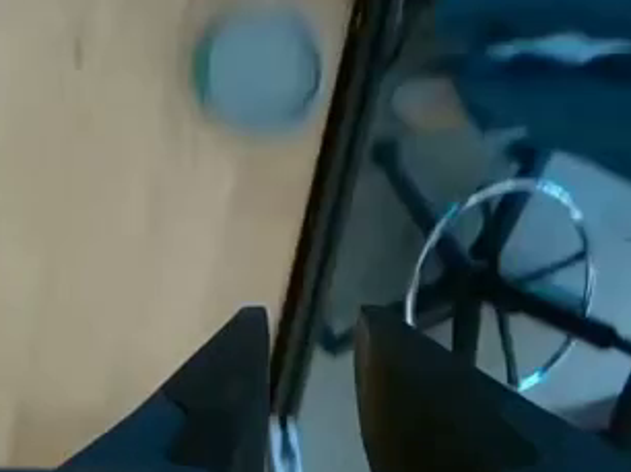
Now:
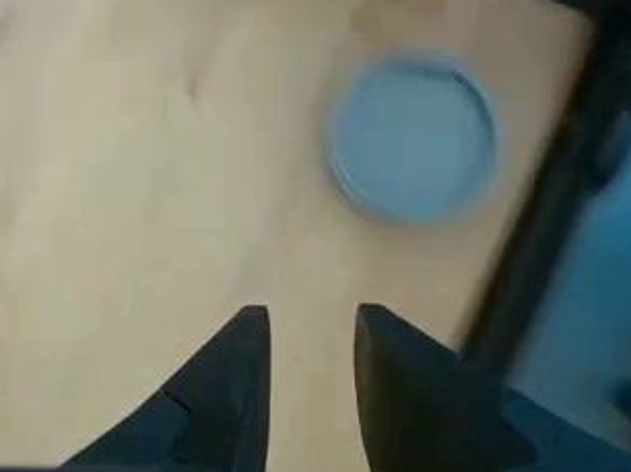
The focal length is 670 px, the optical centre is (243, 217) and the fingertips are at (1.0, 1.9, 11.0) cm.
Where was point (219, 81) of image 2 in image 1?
[99, 45]
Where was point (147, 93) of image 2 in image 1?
[38, 69]
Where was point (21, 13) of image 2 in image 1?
out of view
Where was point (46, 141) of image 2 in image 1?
out of view
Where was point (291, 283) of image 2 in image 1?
[185, 211]
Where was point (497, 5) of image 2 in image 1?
out of view
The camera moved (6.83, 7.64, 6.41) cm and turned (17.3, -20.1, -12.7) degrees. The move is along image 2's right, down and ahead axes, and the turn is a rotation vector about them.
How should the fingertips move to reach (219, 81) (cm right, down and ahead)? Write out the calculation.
In image 1: (99, 45)
Lens distortion: small
With the camera's turn undone = (99, 45) rotated by (-17.3, 20.1, 12.7) degrees = (355, 251)
Disparity in y = 251 − 81 = 170 px
Pixels from centre = 251 − 217 = 34 px
Depth = (focal length × move down − pixels from centre × move ahead) / disparity = (670 × 7.64 − 34 × 6.41) / 170 = (5118.8 − 217.94) / 170 = 4900.86 / 170 = 28.8 cm
Right of the camera = (x − centre x) × depth / focal length = (219 − 243) × 28.8 / 670 = -1.0 cm
Down from the camera = (y − centre y) × depth / focal length = (81 − 217) × 28.8 / 670 = -5.8 cm
From the fingertips = (right, down, depth) − fingertips = (-1.0, -5.8, 28.8) − (1.0, 1.9, 11.0) = (-2.0, -7.7, 17.8) cm
Between the fingers? no
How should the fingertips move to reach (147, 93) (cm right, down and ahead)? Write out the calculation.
In image 1: (38, 69)
Lens distortion: small
With the camera's turn undone = (38, 69) rotated by (-17.3, 20.1, 12.7) degrees = (294, 262)
Disparity in y = 262 − 93 = 169 px
Pixels from centre = 262 − 217 = 45 px
Depth = (focal length × move down − pixels from centre × move ahead) / disparity = (670 × 7.64 − 45 × 6.41) / 169 = (5118.8 − 288.45) / 169 = 4830.35 / 169 = 28.6 cm
Right of the camera = (x − centre x) × depth / focal length = (147 − 243) × 28.6 / 670 = -4.1 cm
Down from the camera = (y − centre y) × depth / focal length = (93 − 217) × 28.6 / 670 = -5.3 cm
From the fingertips = (right, down, depth) − fingertips = (-4.1, -5.3, 28.6) − (1.0, 1.9, 11.0) = (-5.1, -7.2, 17.6) cm
Between the fingers? no
